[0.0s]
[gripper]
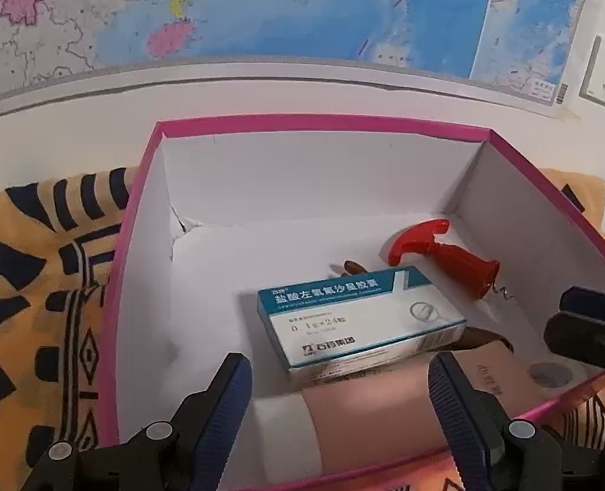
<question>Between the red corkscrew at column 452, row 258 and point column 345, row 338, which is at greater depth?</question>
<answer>That's the red corkscrew at column 452, row 258.</answer>
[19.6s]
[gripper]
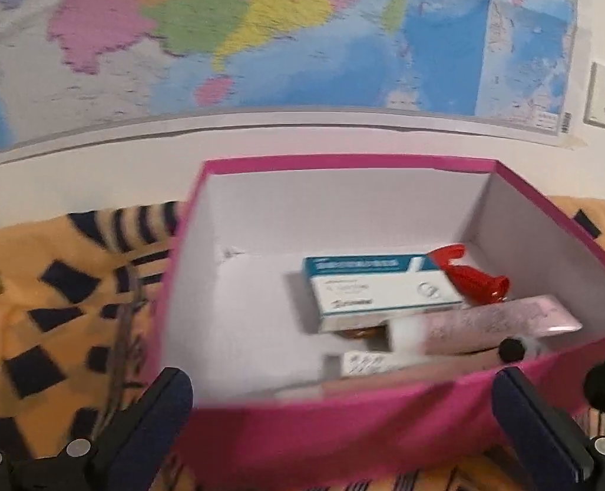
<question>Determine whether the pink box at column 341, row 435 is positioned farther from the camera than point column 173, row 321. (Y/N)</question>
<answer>N</answer>
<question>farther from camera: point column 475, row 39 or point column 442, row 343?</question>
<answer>Point column 475, row 39 lies farther out.</answer>
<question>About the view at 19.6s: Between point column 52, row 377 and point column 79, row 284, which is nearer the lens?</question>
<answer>Point column 52, row 377 is the nearer one.</answer>
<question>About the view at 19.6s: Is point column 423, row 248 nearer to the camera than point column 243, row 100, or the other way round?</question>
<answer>Point column 243, row 100, by the look of it.</answer>
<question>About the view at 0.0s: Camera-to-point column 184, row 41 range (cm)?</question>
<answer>Depth: 24.5 centimetres.</answer>
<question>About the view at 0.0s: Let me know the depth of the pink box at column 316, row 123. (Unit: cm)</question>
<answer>Somewhere near 26.9 centimetres.</answer>
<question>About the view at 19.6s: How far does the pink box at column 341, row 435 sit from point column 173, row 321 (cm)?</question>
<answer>That's roughly 9.9 centimetres.</answer>
